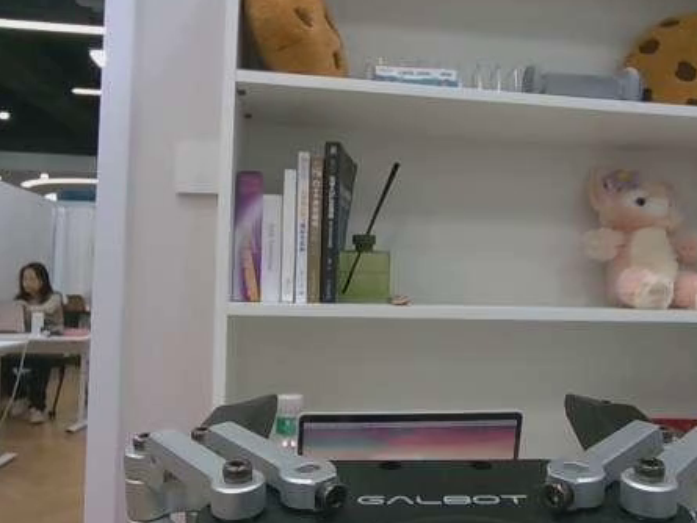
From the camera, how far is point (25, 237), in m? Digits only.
4.681
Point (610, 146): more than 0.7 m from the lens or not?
Yep.
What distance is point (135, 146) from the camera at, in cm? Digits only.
116.0
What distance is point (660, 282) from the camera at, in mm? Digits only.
1001
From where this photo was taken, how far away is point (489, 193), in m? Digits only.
1.205
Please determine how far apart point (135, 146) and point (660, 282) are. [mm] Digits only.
959
